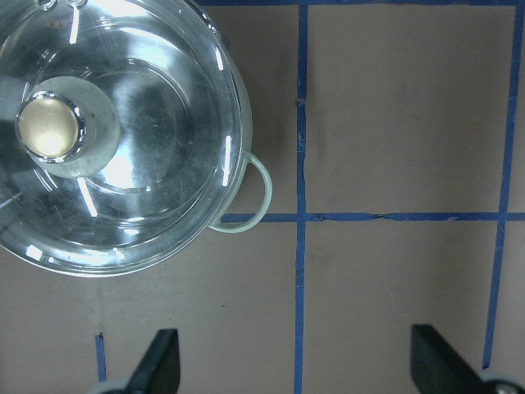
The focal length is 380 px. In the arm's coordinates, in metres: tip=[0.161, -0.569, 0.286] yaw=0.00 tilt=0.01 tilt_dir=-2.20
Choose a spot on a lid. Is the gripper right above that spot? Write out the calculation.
Lid: at (157, 172)
Where the gripper would land: (276, 222)
Offset right in the image ≈ -0.121 m
Offset up in the image ≈ 0.062 m
Image right, in the arm's axes = (cos(yaw), sin(yaw)) = (cos(0.00), sin(0.00)) = (1.000, 0.000)
Image up, in the arm's axes = (-sin(yaw), cos(yaw)) = (0.000, 1.000)
Move = offset right × image right + offset up × image up = -0.121 × (1.000, 0.000) + 0.062 × (0.000, 1.000) = (-0.121, 0.062) m
Goal = tip + move = (0.161, -0.569) + (-0.121, 0.062) = (0.040, -0.507) m
Distance to move = √((-0.121)² + 0.062²) = 0.136 m
Lined up (within 0.02 m)? 0.136 ≥ 0.02, so no
